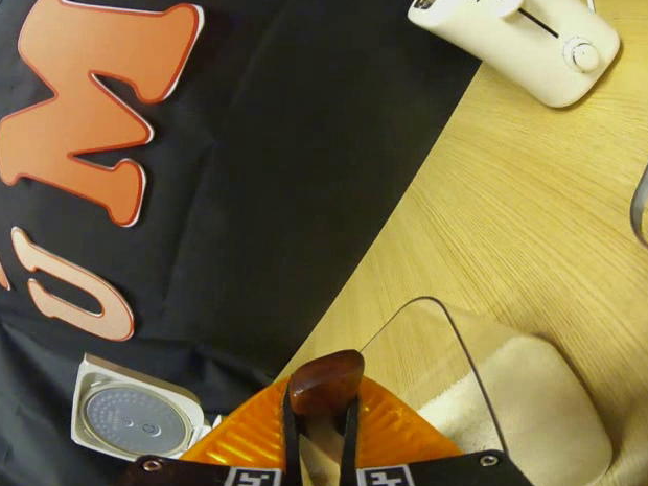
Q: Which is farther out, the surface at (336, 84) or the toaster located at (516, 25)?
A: My answer is the surface at (336, 84).
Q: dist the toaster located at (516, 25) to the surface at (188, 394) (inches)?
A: About 25 in, straight-line.
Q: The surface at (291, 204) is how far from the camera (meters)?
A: Close to 0.49 m.
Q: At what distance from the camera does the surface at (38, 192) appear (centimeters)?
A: Close to 41 cm.
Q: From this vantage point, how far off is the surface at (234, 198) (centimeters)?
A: I'd estimate 47 cm.
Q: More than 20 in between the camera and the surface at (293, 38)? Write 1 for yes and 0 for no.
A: 0
